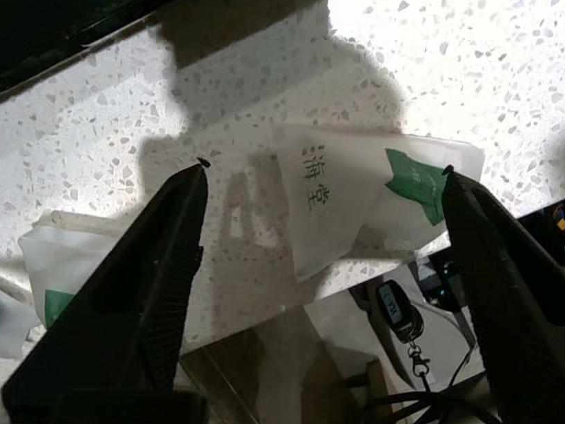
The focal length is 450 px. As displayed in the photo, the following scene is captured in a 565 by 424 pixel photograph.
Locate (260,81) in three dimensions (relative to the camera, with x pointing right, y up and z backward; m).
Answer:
(-0.009, 0.053, -0.180)

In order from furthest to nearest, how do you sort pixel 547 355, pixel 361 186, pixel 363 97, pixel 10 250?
pixel 10 250 > pixel 363 97 > pixel 361 186 > pixel 547 355

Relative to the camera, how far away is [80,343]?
7.5cm

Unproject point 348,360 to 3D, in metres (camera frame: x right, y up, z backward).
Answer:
(0.204, -0.453, -1.387)

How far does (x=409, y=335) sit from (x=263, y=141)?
10.58 inches

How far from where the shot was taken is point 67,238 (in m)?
0.189

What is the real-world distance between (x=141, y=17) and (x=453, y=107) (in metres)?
0.128

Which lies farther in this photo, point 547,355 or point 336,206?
point 336,206

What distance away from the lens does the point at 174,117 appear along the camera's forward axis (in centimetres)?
18.7

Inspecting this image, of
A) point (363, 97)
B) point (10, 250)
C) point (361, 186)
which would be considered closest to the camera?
point (361, 186)

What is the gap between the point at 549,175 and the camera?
194 mm

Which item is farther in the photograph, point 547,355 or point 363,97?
point 363,97

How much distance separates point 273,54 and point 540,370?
0.469ft

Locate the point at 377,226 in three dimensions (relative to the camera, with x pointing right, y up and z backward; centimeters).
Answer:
(3.5, -0.5, -16.5)

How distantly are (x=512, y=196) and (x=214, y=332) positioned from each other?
0.157 metres

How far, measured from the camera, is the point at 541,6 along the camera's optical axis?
0.545 feet

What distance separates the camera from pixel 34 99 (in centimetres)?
18.4

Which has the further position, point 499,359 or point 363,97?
point 363,97

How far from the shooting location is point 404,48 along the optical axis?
0.570 feet

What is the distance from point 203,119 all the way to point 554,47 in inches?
5.63

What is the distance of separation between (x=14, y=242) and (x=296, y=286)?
5.32 inches

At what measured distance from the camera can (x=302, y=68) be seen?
17.8 centimetres

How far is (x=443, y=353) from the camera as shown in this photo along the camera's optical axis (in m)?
1.016
